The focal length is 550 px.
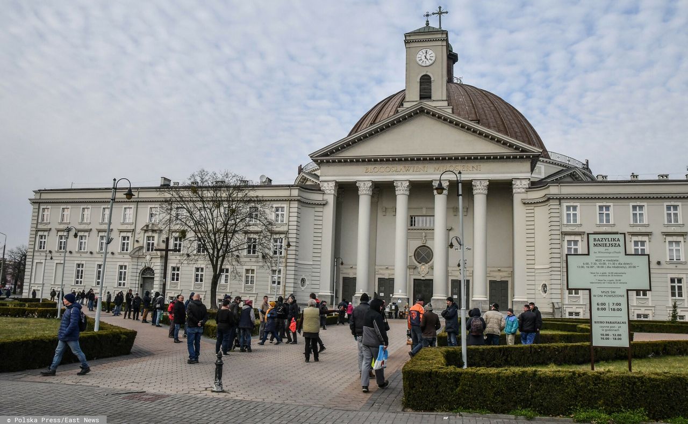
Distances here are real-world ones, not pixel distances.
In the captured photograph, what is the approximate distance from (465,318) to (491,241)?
125 ft

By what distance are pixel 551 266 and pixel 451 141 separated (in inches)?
560

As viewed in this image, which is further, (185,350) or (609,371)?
(185,350)

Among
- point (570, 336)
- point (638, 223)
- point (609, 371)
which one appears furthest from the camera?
point (638, 223)

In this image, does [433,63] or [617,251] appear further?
[433,63]

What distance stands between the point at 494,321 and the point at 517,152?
3222cm

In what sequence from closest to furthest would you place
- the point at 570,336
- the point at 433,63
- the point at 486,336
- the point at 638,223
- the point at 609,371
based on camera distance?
the point at 609,371 < the point at 486,336 < the point at 570,336 < the point at 638,223 < the point at 433,63

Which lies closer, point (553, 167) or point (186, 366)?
point (186, 366)

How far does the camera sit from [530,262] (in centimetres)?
4919

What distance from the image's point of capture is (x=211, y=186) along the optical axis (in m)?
50.7

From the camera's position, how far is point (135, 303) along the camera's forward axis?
3512cm

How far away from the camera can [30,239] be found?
61688 mm

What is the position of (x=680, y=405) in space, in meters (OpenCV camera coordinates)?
(6.55, 3.77, 10.74)

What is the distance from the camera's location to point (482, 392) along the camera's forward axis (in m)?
11.5

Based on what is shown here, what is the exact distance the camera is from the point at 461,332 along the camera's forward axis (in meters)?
15.6

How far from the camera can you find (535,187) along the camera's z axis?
1973 inches

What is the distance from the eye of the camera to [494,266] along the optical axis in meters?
52.8

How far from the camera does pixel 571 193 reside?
4741 cm

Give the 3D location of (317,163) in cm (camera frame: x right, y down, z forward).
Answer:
(-265, -480, 5509)

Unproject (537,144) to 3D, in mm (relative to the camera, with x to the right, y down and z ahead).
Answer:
(22781, -7994, 64938)

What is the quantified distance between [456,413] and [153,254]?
164 ft

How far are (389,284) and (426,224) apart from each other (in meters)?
7.00

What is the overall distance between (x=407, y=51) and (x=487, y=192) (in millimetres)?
16884
